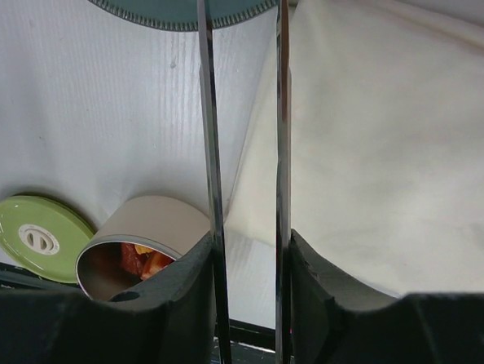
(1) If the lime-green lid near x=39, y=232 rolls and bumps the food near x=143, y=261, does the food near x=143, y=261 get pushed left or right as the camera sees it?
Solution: right
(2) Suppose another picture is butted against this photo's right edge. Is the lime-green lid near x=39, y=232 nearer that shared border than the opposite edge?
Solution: no
